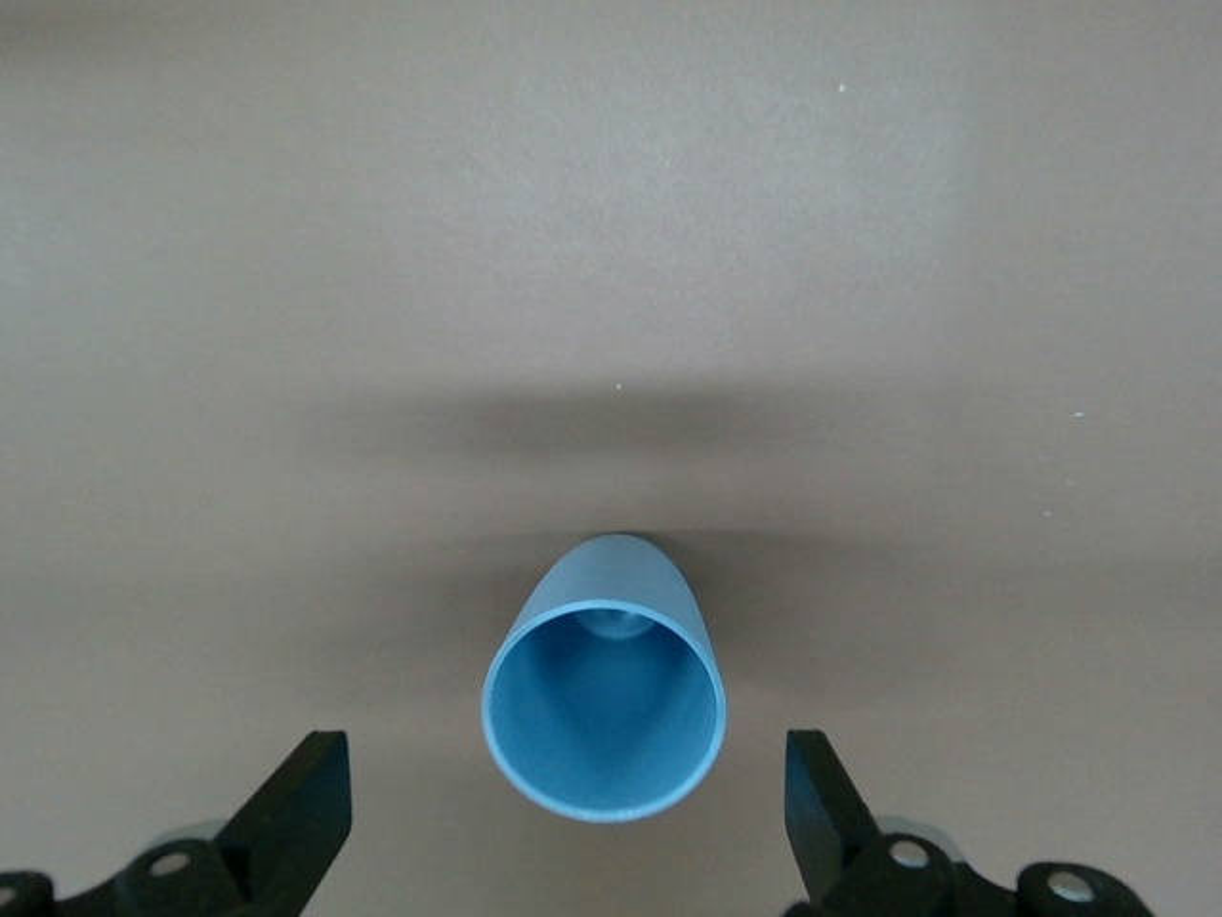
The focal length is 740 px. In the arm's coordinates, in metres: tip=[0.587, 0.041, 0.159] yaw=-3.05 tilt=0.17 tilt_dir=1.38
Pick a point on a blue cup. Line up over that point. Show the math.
Blue cup: pixel (604, 692)
Spot straight below the gripper: (596, 598)
Gap right in the picture ≈ -0.002 m
Gap up in the picture ≈ -0.070 m
Picture right, in the arm's axes = (cos(yaw), sin(yaw)) = (cos(-3.05), sin(-3.05)) = (-0.996, -0.091)
Picture up, in the arm's axes = (-sin(yaw), cos(yaw)) = (0.091, -0.996)
Move = gap right × picture right + gap up × picture up = -0.002 × (-0.996, -0.091) + (-0.070) × (0.091, -0.996) = (-0.004, 0.070) m
Goal = tip + move = (0.587, 0.041) + (-0.004, 0.070) = (0.583, 0.111) m
Length of the move = √((-0.004)² + 0.070²) = 0.070 m
Lined up already (within 0.02 m)? 0.070 ≥ 0.02, so no
